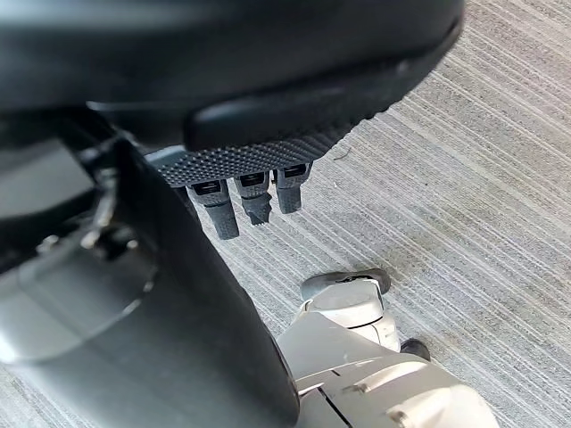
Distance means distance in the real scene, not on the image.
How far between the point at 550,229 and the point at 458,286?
0.21 m

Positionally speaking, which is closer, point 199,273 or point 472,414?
point 199,273

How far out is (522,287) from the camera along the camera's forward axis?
0.53 m

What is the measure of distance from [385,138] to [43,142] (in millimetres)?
637

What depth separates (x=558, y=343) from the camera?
20.34 inches

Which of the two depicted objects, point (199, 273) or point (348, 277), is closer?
point (199, 273)

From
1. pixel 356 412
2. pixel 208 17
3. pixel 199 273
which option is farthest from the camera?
pixel 356 412

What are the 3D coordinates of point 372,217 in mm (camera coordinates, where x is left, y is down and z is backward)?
(-192, -14, -589)

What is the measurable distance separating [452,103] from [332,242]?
0.39 m

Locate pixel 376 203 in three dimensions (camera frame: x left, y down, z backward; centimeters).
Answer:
(-20.2, -4.3, -58.9)

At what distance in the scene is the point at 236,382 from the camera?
80 mm

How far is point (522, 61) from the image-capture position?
0.56 meters

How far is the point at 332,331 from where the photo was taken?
24.7 centimetres

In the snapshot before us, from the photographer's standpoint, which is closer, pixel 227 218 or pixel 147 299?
pixel 147 299

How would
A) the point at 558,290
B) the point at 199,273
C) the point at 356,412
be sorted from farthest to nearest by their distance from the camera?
the point at 558,290 → the point at 356,412 → the point at 199,273

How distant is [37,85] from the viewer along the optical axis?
0.04 meters

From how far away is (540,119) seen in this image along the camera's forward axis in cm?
54.4

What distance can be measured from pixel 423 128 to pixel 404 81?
2.017 ft

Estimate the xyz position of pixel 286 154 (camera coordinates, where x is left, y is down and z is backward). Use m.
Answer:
(-0.001, -0.024, -0.095)

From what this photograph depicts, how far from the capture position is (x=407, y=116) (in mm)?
595

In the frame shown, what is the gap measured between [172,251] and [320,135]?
0.177ft

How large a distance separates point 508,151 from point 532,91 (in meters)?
0.14

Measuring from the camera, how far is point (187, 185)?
0.354 feet
